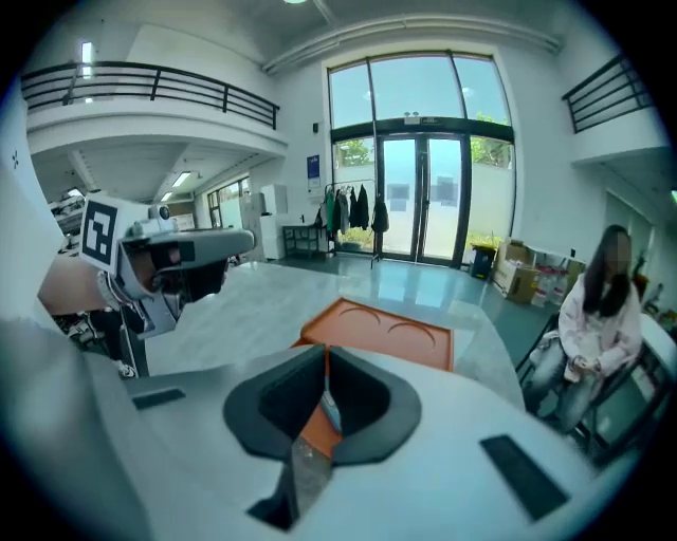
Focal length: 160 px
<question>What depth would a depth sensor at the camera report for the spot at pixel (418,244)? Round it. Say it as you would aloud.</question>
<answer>nine feet</answer>
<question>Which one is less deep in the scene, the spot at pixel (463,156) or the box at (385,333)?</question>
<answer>the box at (385,333)</answer>
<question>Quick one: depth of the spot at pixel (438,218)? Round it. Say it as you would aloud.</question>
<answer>eight feet</answer>
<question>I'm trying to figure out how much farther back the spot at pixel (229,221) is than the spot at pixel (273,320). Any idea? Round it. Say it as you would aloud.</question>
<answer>fifteen feet</answer>
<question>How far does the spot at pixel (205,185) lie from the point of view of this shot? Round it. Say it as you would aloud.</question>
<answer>fifteen feet</answer>
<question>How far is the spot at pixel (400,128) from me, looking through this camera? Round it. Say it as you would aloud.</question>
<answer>seven feet</answer>
